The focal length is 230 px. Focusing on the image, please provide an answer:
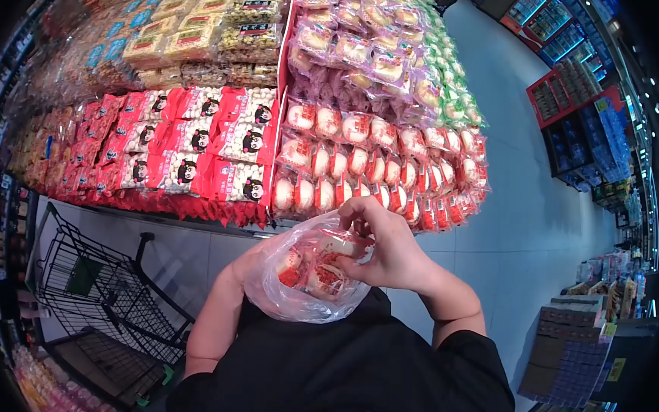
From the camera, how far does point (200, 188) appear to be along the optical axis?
0.342 metres

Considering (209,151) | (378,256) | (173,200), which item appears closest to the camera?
(378,256)

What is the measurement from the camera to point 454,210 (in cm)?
50.1

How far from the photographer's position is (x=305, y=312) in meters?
0.242

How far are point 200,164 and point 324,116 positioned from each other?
26.2cm

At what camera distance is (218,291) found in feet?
1.111

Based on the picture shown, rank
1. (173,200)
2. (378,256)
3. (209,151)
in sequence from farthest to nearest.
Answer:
(173,200) → (209,151) → (378,256)

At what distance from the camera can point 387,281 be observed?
0.260 metres

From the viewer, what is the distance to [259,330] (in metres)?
0.283

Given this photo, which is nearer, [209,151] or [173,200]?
[209,151]

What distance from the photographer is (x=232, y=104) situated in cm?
38.2

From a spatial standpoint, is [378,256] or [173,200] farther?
[173,200]

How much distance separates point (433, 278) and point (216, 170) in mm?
390

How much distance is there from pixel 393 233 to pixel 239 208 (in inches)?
12.16

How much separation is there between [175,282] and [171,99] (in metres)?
1.364

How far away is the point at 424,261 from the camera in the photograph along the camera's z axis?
0.267 m

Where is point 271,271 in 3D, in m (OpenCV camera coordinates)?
(-0.067, 0.076, 0.259)

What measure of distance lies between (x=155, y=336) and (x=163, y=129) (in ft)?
3.555

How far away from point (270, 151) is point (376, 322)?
321 mm

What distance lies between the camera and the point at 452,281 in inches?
11.89

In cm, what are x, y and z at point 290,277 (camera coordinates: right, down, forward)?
(-6.2, 11.7, 36.3)

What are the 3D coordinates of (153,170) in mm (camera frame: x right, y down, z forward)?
(-316, -64, 329)
